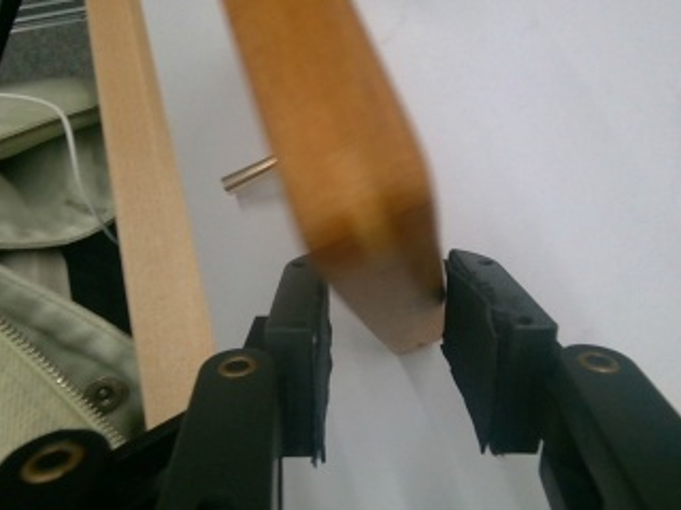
> Give the 3D distance separating the point at (152, 158) and the point at (58, 86). Tell me briefly.
About 103 mm apart.
> Which object has the greater depth, the point at (433, 351) or the point at (43, 268)? Answer in a sentence.
It's the point at (43, 268).
> How far back from the lens is the point at (473, 243)? Tell me briefly.
Approximately 187 mm.
> The point at (81, 117) is how far from the camera? Tell me briefly.
About 258 mm from the camera.
> How far is the point at (152, 158) from me, looking through this camera? Tell me briefly.
Maybe 212 mm.
> I'd like the distance from the camera to the point at (58, 86). Answer in a sentence.
I'd estimate 262 mm.
> What distance is there between the point at (43, 268) and the point at (433, 351)? Answer in a sentence.
It comes to 192 mm.
> How long would a straight line from the point at (437, 477) to the point at (473, 243) be? Tell me briefly.
Looks like 89 mm.
